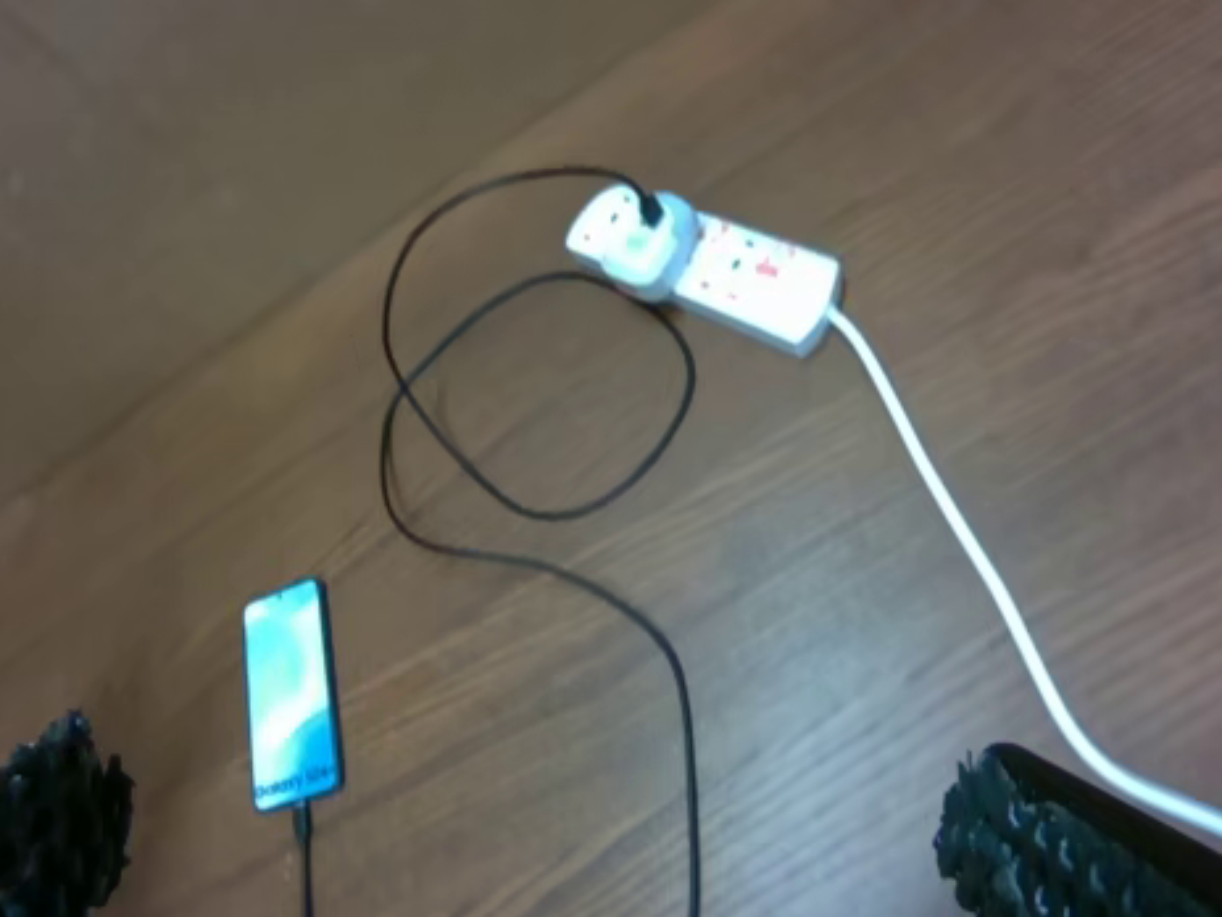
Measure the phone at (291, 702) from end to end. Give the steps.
Actual size ≈ 15.6 cm
Endpoints: (281, 591), (300, 801)
Size in pixels = √((300 - 281)² + (801 - 591)²) = 211 px
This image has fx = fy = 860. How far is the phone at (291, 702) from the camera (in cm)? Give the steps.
Depth = focal length · actual size / size in pixels = 860 · 15.6 / 211 = 63.6 cm
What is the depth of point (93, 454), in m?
0.830
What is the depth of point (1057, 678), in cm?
44.3
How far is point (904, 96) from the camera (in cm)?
60.1
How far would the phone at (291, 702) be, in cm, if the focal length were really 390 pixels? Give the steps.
Depth = focal length · actual size / size in pixels = 390 · 15.6 / 211 = 28.8 cm
